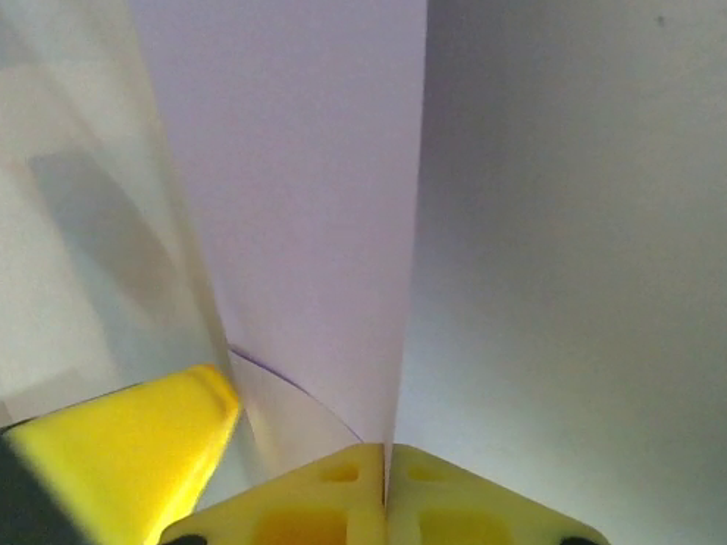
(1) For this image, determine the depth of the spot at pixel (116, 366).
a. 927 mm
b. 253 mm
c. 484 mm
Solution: b
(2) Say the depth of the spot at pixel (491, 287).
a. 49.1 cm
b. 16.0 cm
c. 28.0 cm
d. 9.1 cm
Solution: d
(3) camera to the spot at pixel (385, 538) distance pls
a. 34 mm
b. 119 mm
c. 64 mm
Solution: c
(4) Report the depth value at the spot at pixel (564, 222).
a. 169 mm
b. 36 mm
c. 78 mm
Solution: c
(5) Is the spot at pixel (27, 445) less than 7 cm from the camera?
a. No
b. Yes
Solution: a
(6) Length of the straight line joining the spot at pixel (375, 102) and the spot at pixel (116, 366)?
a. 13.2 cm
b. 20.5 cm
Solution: b
